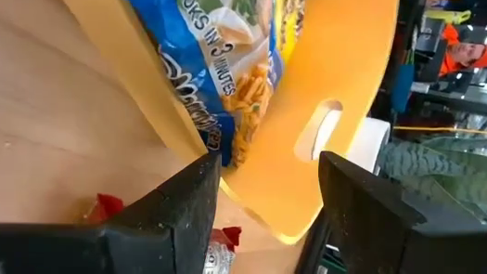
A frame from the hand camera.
wrist-cam end effector alignment to the bin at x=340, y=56 - Right: 5.7 cm and up: 2.1 cm.
the bin approach depth from the jaw tips - 10.3 cm.
